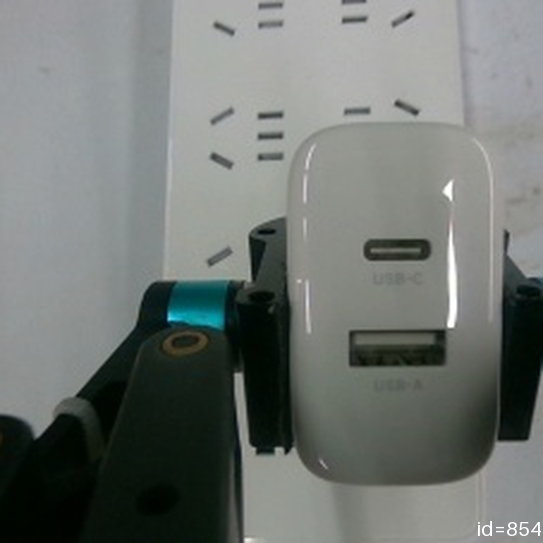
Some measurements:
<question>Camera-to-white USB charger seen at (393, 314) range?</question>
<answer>approx. 8.6 cm</answer>
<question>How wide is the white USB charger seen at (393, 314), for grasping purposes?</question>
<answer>approx. 3.5 cm</answer>
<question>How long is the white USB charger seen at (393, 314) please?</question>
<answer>approx. 6.1 cm</answer>
